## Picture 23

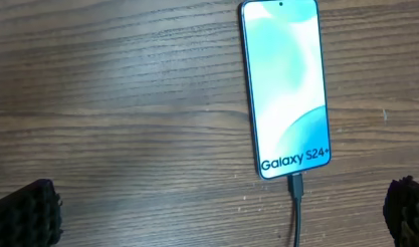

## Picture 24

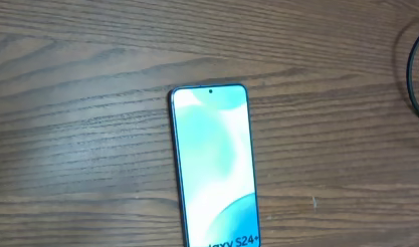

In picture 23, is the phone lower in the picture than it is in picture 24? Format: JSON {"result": "no"}
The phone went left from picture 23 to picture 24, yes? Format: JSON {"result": "yes"}
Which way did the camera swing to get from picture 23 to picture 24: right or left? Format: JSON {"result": "right"}
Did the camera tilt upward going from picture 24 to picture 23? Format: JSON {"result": "no"}
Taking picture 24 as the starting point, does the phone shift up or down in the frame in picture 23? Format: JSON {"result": "up"}
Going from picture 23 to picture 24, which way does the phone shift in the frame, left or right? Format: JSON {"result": "left"}
